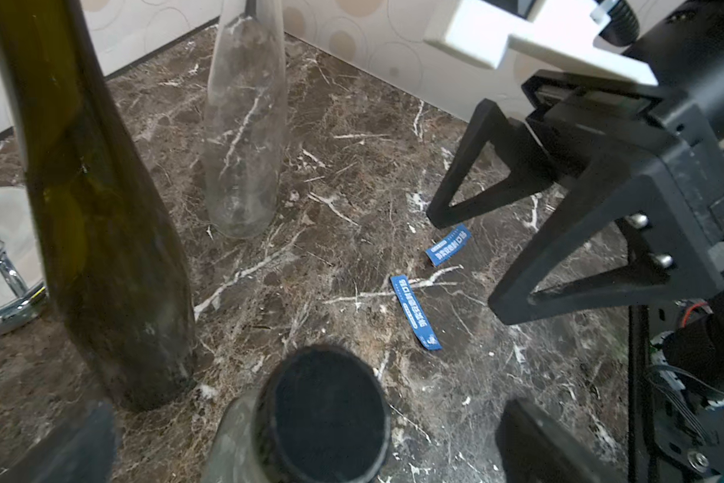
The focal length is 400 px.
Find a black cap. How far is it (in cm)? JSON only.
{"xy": [320, 423], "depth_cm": 8.0}
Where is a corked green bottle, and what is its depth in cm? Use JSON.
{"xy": [116, 273], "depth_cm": 18.7}
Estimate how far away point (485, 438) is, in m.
0.343
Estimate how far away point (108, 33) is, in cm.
57.2
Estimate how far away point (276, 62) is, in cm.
30.7
